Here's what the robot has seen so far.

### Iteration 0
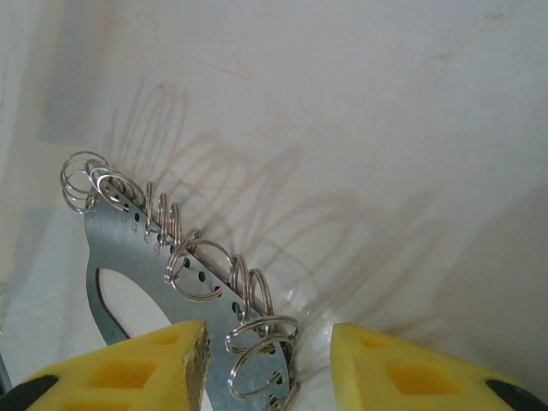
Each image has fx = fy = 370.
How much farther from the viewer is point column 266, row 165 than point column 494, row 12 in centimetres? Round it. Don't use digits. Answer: Four centimetres
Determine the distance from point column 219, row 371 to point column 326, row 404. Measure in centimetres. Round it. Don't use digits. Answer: Five centimetres
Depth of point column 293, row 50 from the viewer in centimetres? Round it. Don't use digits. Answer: Twelve centimetres

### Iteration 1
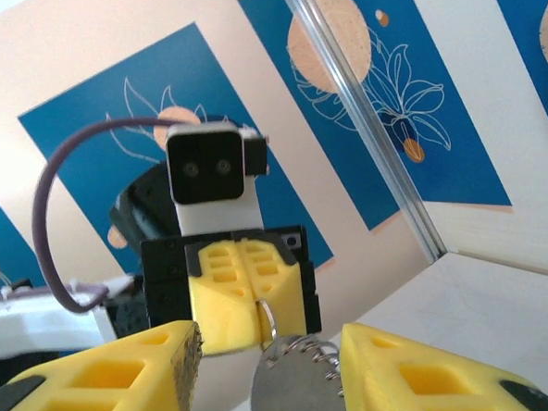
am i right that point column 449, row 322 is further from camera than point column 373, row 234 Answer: No

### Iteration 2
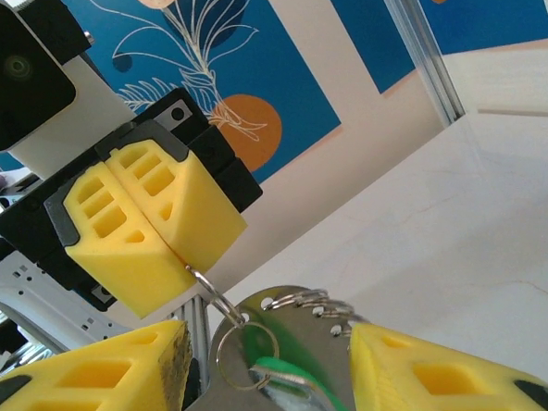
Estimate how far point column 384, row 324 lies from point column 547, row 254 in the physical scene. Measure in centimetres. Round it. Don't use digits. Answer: Twenty centimetres
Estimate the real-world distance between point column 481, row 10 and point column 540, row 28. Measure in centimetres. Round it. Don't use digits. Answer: Ten centimetres

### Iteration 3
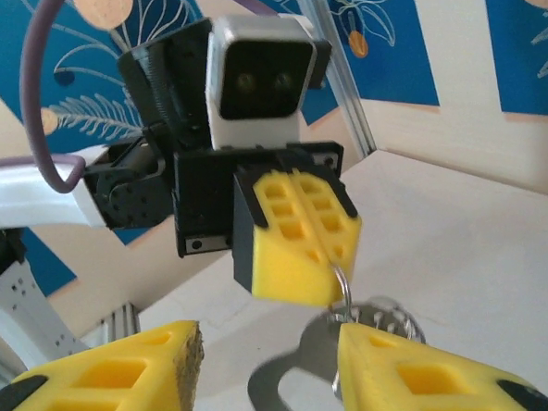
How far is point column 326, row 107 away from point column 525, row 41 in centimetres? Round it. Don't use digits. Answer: Forty-seven centimetres
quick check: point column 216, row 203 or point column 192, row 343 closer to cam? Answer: Point column 192, row 343
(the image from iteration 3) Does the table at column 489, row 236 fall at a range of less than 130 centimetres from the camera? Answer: Yes
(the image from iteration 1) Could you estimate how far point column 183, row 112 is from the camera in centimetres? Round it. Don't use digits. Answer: Seventy-nine centimetres
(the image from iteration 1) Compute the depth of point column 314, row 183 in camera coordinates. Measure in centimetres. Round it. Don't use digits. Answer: Eighty-six centimetres
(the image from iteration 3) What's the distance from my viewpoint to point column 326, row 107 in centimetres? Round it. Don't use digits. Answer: Ninety-two centimetres
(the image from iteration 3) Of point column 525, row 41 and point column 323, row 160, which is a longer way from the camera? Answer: Point column 525, row 41
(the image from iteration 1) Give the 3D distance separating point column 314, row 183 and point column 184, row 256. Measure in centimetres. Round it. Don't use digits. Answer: Sixty-eight centimetres
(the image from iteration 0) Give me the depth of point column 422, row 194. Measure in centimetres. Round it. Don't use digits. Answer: Nine centimetres
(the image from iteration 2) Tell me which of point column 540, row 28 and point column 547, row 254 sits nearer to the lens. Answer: Point column 547, row 254
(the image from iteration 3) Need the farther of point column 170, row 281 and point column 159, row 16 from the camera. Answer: Point column 170, row 281
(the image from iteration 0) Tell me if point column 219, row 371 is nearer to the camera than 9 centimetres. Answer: No
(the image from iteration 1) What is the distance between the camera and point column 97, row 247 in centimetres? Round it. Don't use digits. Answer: Seventy-five centimetres
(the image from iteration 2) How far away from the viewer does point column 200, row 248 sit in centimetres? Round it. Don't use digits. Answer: Ten centimetres
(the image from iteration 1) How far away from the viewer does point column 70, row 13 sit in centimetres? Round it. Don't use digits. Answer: Seventy-two centimetres
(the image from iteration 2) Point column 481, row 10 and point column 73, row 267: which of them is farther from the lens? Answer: Point column 481, row 10
